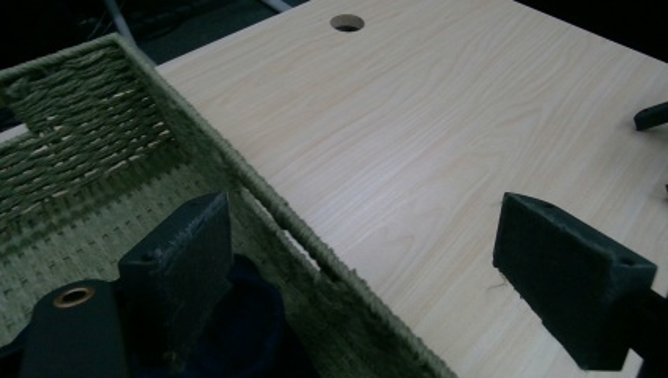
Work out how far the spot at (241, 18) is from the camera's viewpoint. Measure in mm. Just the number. 1677
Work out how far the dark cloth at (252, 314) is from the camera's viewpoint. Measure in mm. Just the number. 199
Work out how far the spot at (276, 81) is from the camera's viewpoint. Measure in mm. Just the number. 405
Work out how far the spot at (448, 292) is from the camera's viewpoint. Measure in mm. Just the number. 263
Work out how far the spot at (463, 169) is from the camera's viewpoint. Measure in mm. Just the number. 334
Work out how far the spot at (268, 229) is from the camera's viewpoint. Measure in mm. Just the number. 211
